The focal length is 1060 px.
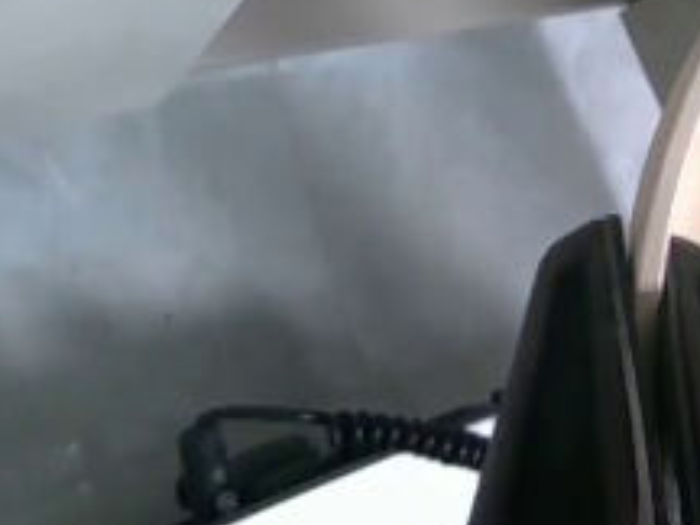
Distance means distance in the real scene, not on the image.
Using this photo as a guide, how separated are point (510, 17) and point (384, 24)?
0.333 feet

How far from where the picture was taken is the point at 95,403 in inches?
30.25

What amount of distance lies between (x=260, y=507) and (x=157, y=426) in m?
0.23

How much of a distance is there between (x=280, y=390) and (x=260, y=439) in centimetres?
20.3

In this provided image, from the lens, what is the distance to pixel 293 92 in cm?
83.3

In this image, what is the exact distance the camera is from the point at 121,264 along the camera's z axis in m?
0.78

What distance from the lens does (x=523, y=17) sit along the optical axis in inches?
30.66

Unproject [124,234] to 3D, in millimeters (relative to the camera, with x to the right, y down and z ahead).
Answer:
(-152, -18, 783)

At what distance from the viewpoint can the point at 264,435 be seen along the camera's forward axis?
24.04 inches

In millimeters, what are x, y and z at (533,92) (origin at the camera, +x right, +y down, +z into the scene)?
(161, -148, 909)

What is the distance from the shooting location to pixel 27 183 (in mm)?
763

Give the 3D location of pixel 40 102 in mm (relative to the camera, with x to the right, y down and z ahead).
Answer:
(-152, -80, 574)

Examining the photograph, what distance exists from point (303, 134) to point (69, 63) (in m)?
0.33

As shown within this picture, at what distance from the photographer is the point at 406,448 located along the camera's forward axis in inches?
23.37

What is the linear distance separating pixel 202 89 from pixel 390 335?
9.19 inches

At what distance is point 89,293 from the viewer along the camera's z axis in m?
0.77

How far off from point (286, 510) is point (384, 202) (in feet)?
1.13

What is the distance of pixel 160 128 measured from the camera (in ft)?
2.62
